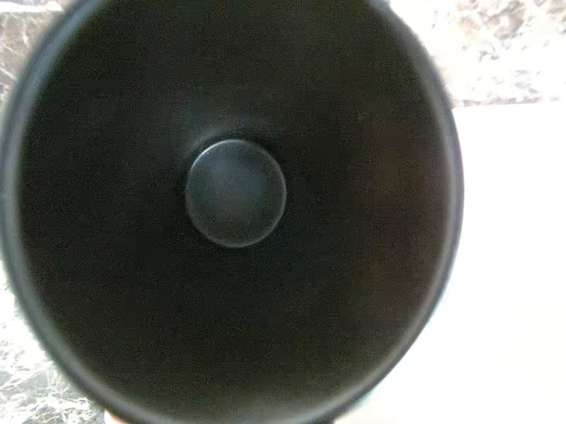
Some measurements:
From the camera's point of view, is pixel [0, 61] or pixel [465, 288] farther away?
pixel [465, 288]

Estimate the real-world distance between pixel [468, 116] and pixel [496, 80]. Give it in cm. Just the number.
3.8

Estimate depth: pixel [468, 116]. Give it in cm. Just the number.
18.5

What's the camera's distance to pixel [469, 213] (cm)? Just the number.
19.3

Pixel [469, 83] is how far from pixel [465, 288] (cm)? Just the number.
14.2

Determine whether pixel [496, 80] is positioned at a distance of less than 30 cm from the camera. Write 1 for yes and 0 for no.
1

